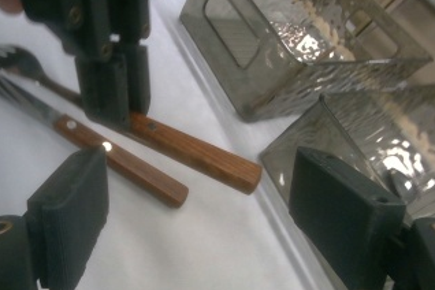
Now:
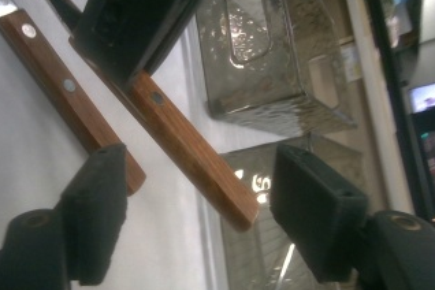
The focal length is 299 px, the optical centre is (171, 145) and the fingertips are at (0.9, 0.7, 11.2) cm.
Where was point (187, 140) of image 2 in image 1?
[181, 144]
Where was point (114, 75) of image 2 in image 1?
[116, 125]
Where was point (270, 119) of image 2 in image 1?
[306, 99]
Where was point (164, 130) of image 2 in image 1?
[162, 144]
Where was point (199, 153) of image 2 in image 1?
[192, 149]
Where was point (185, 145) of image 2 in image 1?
[179, 148]
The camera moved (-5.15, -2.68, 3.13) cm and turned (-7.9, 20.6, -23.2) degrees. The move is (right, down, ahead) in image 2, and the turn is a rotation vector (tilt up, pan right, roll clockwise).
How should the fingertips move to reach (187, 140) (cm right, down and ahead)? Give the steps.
Same point in image 1: (181, 144)
Lens distortion: small
Corrected for the turn = (181, 144) rotated by (7.9, -20.6, 23.2) degrees = (81, 84)
Shift in x = 81 - 187 = -106 px
Pixels from centre = 81 - 171 = -90 px
Depth = (focal length × move right - pixels from centre × move ahead) / shift = (299 × (-5.15) - (-90) × 3.13) / (-106) = (-1539.85 - (-281.7)) / (-106) = -1258.15 / (-106) = 11.9 cm
Right of the camera = (x - centre x) × depth / focal length = (187 - 171) × 11.9 / 299 = 0.6 cm
Down from the camera = (y - centre y) × depth / focal length = (140 - 145) × 11.9 / 299 = -0.2 cm
Offset = (right, down, depth) - fingertips = (0.6, -0.2, 11.9) - (0.9, 0.7, 11.2) = (-0.3, -0.9, 0.7) cm
Is that point where the fingertips would close? maybe
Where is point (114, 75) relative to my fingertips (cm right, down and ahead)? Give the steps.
Same point in image 1: (116, 125)
Lens distortion: small
Corrected for the turn = (116, 125) rotated by (7.9, -20.6, 23.2) degrees = (16, 30)
Shift in x = 16 - 114 = -98 px
Pixels from centre = 16 - 171 = -155 px
Depth = (focal length × move right - pixels from centre × move ahead) / shift = (299 × (-5.15) - (-155) × 3.13) / (-98) = (-1539.85 - (-485.15)) / (-98) = -1054.7 / (-98) = 10.8 cm
Right of the camera = (x - centre x) × depth / focal length = (114 - 171) × 10.8 / 299 = -2.1 cm
Down from the camera = (y - centre y) × depth / focal length = (75 - 145) × 10.8 / 299 = -2.5 cm
Offset = (right, down, depth) - fingertips = (-2.1, -2.5, 10.8) - (0.9, 0.7, 11.2) = (-3.0, -3.2, -0.4) cm
Is that point where the fingertips would close? no
